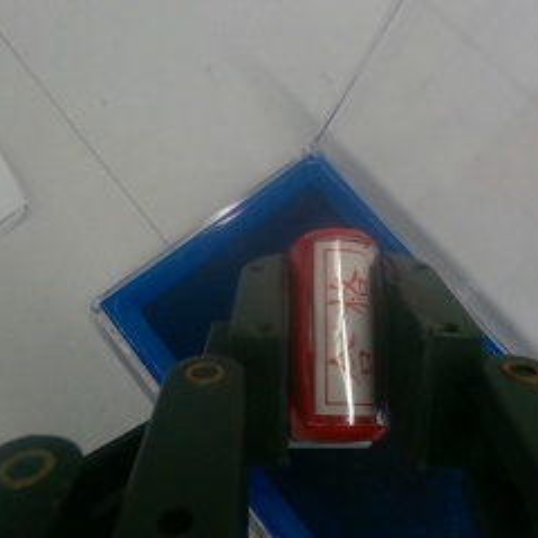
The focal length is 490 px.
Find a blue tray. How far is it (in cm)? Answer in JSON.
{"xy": [348, 492], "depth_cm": 12.9}
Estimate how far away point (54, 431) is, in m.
0.14
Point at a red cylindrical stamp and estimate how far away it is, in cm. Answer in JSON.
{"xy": [332, 256], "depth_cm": 9.4}
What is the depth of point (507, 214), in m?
0.18
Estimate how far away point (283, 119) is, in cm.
18.1
